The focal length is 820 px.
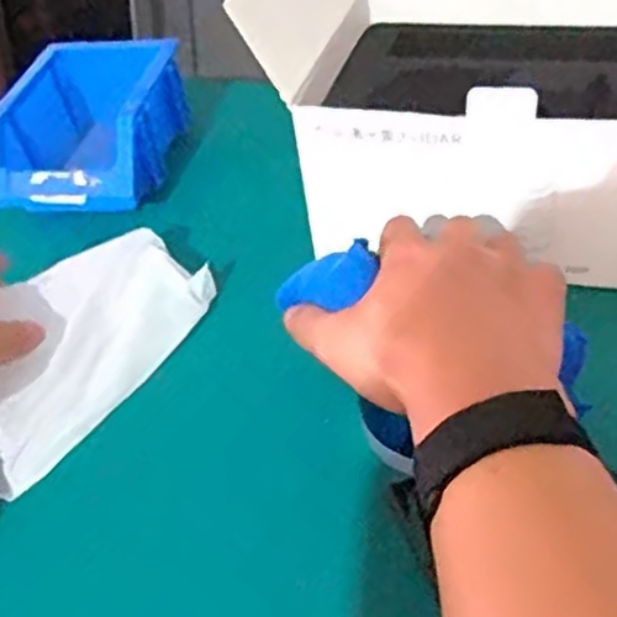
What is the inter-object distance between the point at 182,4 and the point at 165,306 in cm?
63.4

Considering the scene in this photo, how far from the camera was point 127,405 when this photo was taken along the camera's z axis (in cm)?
50.4

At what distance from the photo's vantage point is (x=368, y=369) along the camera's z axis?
360 mm

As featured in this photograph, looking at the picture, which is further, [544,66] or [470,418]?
[544,66]

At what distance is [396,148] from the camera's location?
20.10 inches

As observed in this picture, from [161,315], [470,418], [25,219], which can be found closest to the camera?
[470,418]

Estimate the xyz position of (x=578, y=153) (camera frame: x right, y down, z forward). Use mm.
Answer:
(159, -91, 477)

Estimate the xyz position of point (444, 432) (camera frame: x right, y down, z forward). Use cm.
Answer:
(5.2, 4.7, 30.2)

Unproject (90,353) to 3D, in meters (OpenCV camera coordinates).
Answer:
(-0.134, 0.029, 0.518)

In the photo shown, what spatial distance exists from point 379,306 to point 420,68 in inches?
10.87

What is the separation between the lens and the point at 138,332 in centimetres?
53.8

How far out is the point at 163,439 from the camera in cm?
48.3

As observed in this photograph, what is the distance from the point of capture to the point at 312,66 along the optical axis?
0.557 meters

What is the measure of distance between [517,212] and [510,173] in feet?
0.101

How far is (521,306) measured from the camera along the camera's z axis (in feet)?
1.201

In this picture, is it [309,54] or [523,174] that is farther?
[309,54]

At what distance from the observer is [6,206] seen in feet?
2.162

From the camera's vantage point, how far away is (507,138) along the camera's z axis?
0.482 meters

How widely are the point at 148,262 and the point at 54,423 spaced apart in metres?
0.135

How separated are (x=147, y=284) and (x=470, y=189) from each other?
222 millimetres

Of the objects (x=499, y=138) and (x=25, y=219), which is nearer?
(x=499, y=138)

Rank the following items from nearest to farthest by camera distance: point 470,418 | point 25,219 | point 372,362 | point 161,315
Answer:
point 470,418, point 372,362, point 161,315, point 25,219

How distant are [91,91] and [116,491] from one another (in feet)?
1.286
